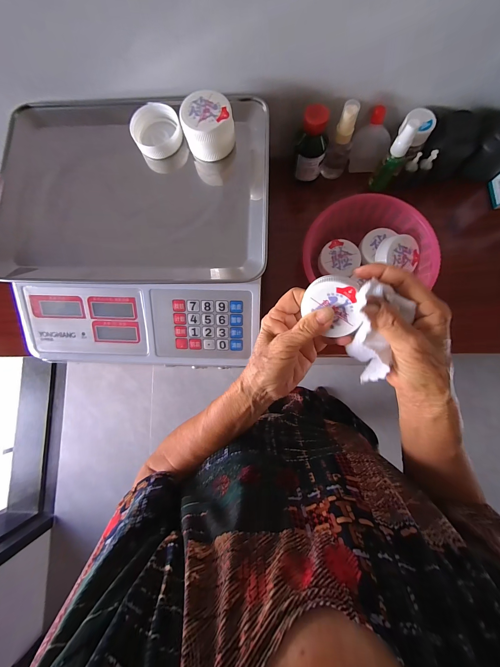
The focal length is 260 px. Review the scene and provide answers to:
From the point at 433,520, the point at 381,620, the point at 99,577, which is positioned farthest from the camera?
the point at 433,520

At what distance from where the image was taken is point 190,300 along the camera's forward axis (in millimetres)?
324

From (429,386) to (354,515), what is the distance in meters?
0.124

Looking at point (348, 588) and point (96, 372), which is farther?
point (96, 372)

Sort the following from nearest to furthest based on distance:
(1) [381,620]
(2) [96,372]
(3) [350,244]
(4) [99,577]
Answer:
(1) [381,620], (4) [99,577], (3) [350,244], (2) [96,372]

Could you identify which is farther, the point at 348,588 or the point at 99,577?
the point at 99,577

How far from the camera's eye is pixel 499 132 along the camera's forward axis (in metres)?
0.336

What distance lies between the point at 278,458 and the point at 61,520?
4.960 ft

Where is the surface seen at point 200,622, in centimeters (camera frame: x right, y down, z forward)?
(-3.0, 17.6, 15.6)

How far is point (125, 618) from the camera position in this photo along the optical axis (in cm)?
16.0

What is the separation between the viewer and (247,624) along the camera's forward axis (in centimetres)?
15.1

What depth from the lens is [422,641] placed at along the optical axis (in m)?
0.143

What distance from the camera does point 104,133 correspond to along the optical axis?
1.097 feet

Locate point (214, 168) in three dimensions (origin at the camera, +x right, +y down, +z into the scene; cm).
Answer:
(-4.4, -20.7, 32.3)

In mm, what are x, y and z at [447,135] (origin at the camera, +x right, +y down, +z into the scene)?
(259, -259, 338)

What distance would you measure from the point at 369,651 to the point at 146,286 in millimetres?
352

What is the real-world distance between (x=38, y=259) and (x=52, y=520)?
1478 millimetres

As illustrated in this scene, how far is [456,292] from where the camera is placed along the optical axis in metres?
0.641

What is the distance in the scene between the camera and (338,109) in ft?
1.096

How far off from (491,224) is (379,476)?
0.485 metres

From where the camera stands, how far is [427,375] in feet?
0.718

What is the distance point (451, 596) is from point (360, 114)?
50.6cm
